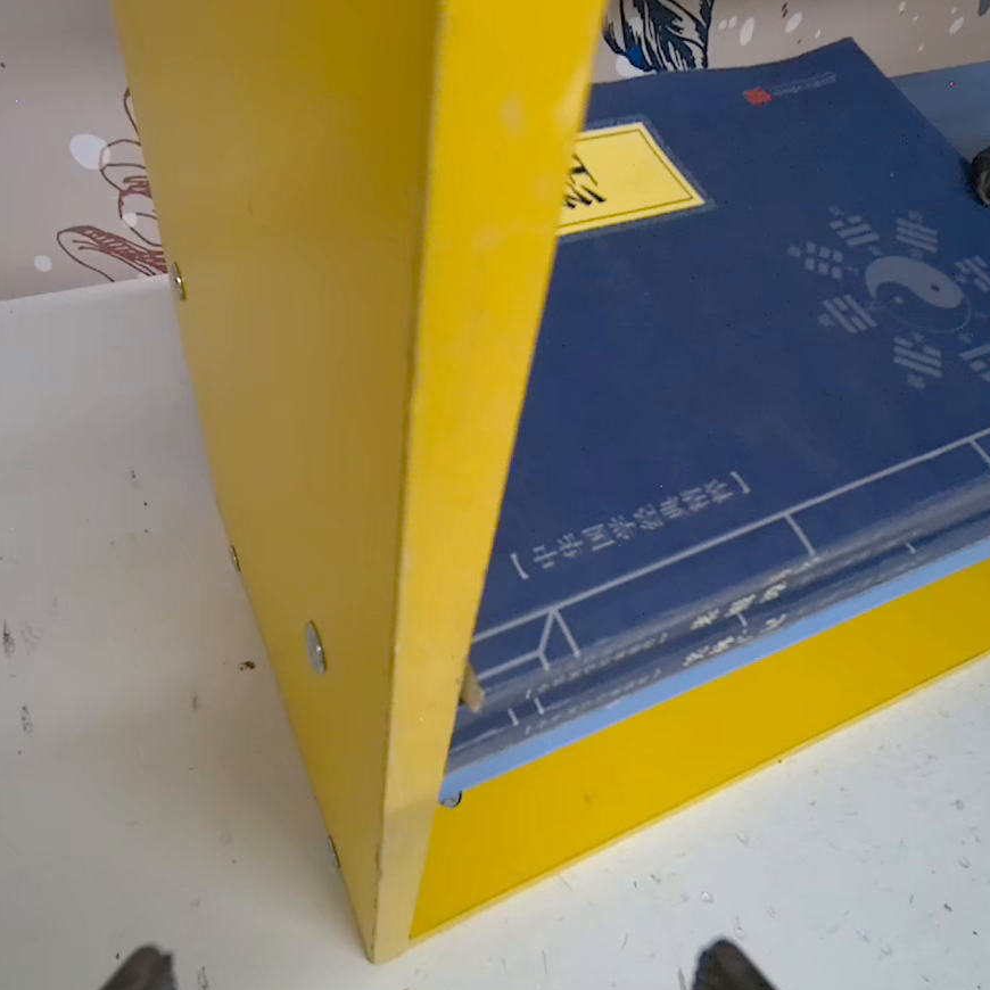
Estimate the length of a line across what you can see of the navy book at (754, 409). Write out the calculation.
True size ≈ 14.0 cm
Edge pixels: (610, 83), (838, 596)
Size in pixels = sqrt((838 - 610)^2 + (596 - 83)^2) = 561 px
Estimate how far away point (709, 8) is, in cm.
50.2
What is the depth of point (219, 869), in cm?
26.9
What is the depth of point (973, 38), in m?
0.592
